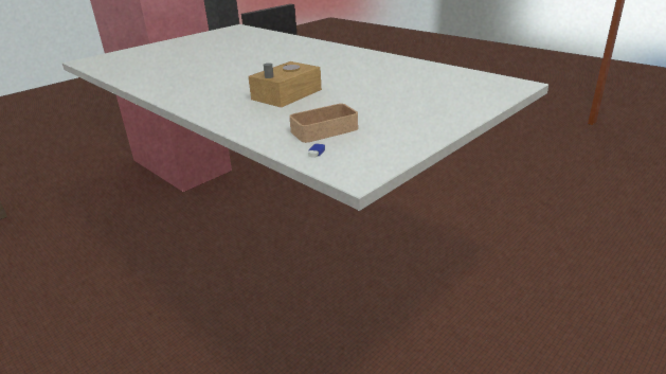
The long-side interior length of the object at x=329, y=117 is 5.7 inches.
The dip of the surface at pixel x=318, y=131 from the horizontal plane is 90°.
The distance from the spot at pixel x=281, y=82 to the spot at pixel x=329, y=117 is 7.4 inches.
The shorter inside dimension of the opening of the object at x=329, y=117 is 3.1 inches.
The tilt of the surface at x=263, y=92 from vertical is 0°.
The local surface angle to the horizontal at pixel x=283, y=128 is 0°.
